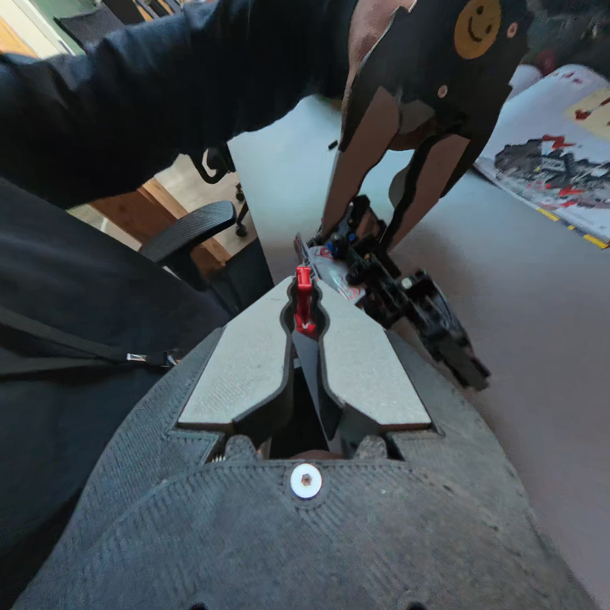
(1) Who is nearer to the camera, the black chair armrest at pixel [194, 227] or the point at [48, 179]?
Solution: the point at [48, 179]
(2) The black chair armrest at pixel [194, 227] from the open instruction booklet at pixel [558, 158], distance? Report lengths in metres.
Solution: 0.50 m
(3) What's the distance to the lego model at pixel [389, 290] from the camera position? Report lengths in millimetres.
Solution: 155 mm
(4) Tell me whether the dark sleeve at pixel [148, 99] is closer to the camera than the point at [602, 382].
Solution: no
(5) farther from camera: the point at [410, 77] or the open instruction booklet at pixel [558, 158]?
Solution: the open instruction booklet at pixel [558, 158]
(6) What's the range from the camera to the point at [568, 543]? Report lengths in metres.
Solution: 0.13 m
